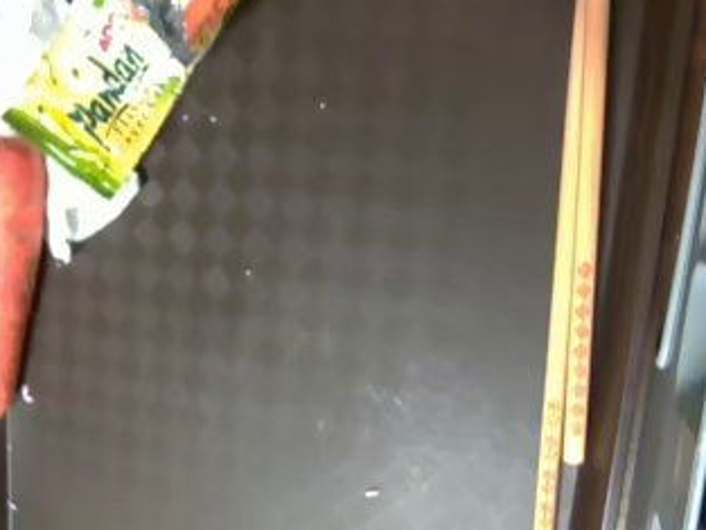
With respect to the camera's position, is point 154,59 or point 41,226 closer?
point 154,59

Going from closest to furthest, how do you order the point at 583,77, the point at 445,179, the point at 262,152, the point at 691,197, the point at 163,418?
the point at 691,197 < the point at 583,77 < the point at 445,179 < the point at 262,152 < the point at 163,418

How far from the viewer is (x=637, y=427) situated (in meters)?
0.247

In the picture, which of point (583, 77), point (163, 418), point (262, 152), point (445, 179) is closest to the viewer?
point (583, 77)

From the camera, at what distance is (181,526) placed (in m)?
0.326

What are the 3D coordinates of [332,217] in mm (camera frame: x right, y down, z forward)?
(-8, -18, 288)

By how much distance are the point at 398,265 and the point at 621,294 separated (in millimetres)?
80

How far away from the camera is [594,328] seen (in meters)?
0.254

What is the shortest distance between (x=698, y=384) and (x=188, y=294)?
201 millimetres

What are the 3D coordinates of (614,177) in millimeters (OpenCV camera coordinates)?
(86, -29, 248)

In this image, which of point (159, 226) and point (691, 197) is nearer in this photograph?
point (691, 197)

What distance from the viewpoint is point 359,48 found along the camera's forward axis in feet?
0.914

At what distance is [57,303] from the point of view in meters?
0.339

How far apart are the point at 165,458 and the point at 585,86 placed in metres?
0.232

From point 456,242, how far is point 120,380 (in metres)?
0.167

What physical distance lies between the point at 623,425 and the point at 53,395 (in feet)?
0.839

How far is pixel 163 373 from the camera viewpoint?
0.321 meters

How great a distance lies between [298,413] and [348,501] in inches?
1.63

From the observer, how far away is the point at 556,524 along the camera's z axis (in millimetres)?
265

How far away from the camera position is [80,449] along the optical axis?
1.123 feet

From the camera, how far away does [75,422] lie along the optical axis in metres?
0.342

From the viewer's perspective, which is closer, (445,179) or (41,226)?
(445,179)

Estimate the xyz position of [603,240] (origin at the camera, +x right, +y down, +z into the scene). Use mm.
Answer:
(84, -8, 251)
